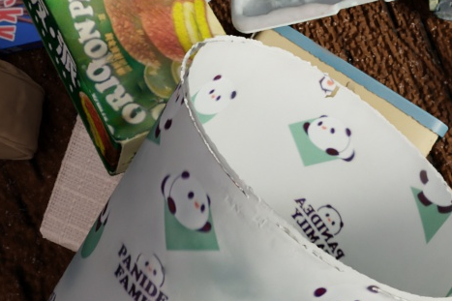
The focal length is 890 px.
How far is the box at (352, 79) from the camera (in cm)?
71.5
